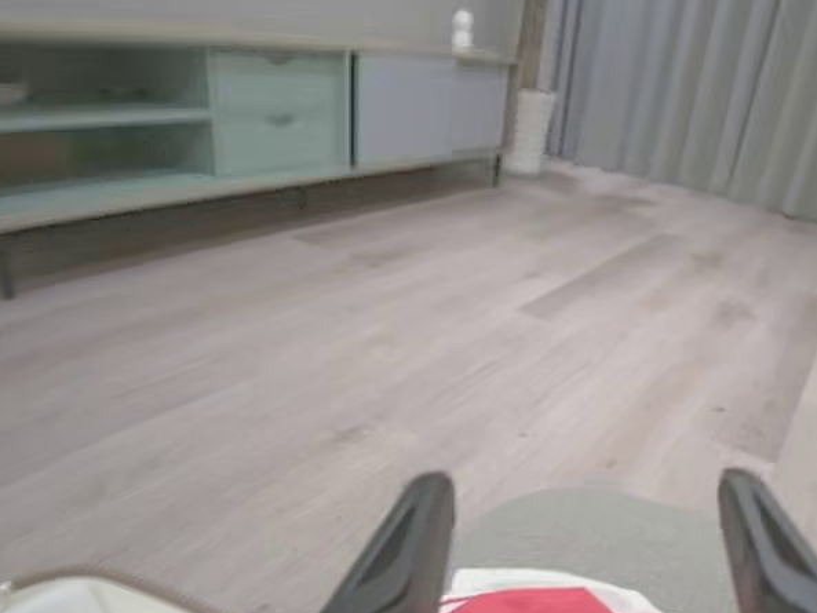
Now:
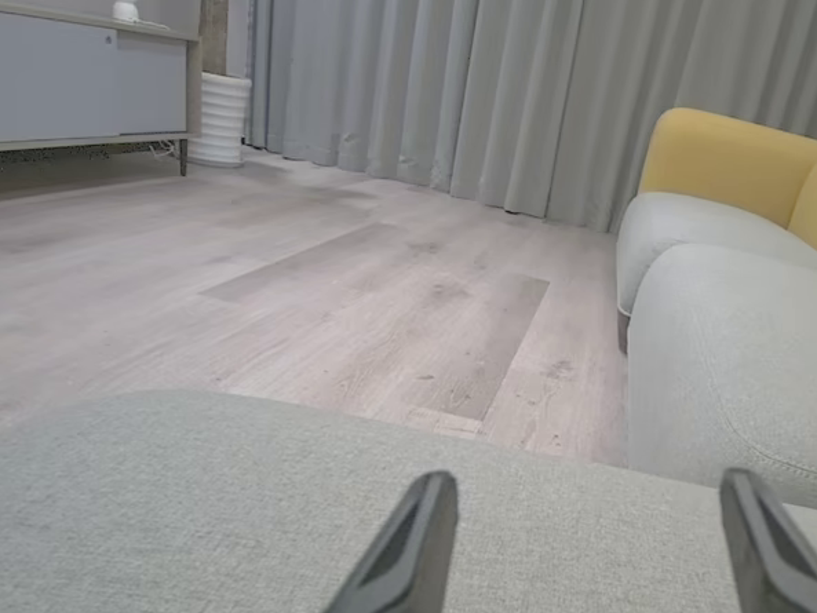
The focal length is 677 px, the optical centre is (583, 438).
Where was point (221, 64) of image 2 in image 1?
[533, 81]
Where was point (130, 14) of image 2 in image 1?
[465, 41]
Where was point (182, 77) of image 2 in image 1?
[503, 98]
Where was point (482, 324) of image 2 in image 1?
[770, 350]
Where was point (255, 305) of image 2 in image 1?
[563, 323]
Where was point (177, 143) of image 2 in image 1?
[493, 158]
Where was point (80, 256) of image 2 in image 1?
[422, 270]
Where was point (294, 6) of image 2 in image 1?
[598, 19]
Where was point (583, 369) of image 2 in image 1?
out of view
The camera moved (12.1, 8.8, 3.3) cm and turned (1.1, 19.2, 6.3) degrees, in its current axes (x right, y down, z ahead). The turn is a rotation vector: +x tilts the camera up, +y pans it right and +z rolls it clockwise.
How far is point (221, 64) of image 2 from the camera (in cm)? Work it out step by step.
Match in image 1: (533, 81)
Lens distortion: too large to triangulate
Depth by eye ≈ 274.8 cm
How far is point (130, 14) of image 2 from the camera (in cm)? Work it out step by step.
Match in image 1: (465, 41)
Lens distortion: too large to triangulate
Depth by eye ≈ 230.4 cm
